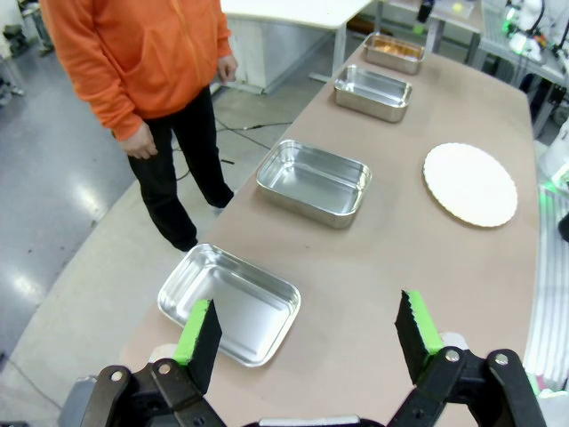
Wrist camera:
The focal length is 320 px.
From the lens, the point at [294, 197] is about 0.59m away.
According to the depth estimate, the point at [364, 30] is 2.77m from the camera.
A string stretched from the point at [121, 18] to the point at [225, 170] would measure 1.35m.
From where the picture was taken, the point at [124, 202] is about 1.78m away.
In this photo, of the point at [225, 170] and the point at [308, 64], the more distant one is the point at [308, 64].
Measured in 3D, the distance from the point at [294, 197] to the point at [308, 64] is 2.35m.
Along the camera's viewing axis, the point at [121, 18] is 0.54m out.
